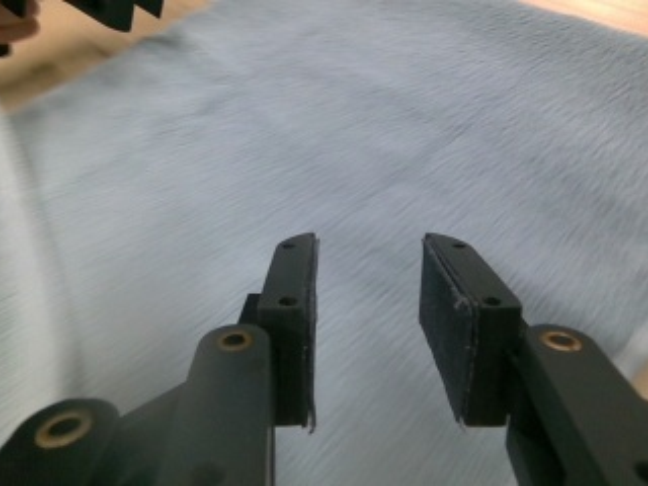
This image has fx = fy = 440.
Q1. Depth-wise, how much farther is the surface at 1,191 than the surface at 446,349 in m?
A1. roughly 0.195 m

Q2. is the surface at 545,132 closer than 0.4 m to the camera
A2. yes

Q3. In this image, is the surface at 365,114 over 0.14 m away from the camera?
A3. yes

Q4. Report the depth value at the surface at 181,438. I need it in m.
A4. roughly 0.052 m

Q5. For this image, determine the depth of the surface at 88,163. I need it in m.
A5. roughly 0.284 m

